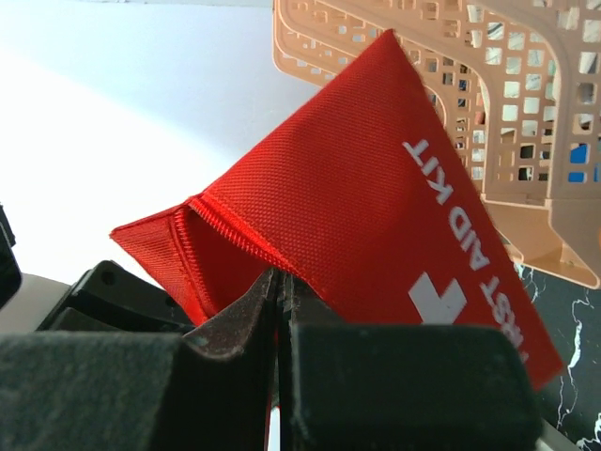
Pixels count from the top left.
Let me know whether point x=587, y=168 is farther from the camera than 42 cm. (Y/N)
N
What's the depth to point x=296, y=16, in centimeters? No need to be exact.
38 cm
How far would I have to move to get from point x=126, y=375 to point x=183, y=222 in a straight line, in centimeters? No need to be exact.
9 cm
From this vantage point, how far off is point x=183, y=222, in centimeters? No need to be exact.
12 cm
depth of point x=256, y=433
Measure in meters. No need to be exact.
0.07 m
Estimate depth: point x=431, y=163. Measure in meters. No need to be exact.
0.14 m
